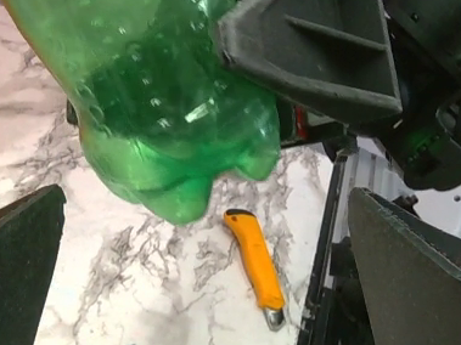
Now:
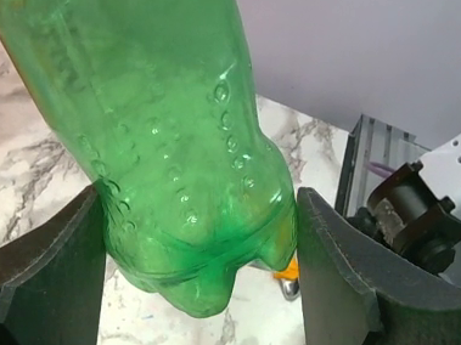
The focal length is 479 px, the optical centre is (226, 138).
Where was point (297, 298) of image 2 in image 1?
[281, 328]
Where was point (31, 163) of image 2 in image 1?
[15, 181]
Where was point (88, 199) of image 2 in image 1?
on the gripper
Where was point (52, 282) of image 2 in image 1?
on the gripper
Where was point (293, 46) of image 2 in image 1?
hidden
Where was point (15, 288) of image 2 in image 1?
on the gripper
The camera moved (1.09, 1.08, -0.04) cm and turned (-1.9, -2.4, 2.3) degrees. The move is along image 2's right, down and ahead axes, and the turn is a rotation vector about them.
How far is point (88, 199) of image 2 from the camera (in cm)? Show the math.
Same point in image 1: it moves with the camera, so can't triangulate
Estimated depth ≈ 12.9 cm
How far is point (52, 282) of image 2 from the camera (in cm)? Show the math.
Same point in image 1: it moves with the camera, so can't triangulate
Estimated depth ≈ 9.2 cm
